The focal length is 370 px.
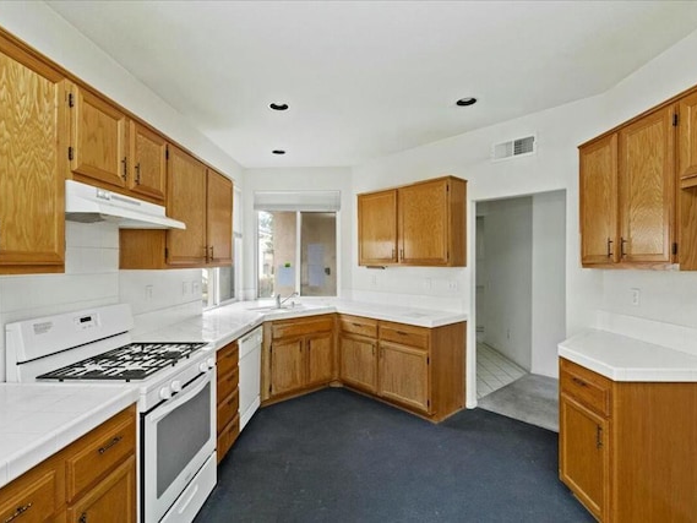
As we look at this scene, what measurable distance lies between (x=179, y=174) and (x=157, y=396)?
1.53 m

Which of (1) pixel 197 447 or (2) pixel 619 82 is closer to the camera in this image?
(1) pixel 197 447

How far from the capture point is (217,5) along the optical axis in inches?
70.6

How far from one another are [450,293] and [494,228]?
222cm

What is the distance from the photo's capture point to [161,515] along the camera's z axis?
5.65ft

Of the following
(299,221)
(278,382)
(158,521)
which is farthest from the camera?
(299,221)

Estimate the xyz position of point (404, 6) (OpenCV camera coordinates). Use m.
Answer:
(0.27, -1.25, 1.81)

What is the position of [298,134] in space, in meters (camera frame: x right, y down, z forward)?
(-0.49, -1.24, 3.58)

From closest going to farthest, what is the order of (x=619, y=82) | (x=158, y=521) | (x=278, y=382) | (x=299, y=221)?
(x=158, y=521) < (x=619, y=82) < (x=278, y=382) < (x=299, y=221)

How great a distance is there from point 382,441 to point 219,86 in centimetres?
296

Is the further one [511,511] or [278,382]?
[278,382]

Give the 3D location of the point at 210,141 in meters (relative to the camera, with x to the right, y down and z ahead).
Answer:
(-1.41, -1.22, 3.71)

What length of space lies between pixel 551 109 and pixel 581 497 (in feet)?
9.21

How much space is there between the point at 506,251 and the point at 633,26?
136 inches

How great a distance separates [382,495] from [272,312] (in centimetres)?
191

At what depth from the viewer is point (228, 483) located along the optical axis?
2.38 m

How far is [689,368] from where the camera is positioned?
6.15 feet

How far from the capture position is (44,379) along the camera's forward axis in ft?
5.42

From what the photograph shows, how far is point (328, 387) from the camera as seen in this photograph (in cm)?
409

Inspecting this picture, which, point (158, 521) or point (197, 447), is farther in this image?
point (197, 447)

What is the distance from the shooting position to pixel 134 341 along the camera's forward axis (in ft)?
7.97

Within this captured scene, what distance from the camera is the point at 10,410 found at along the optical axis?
4.31 feet

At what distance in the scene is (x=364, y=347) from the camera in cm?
382
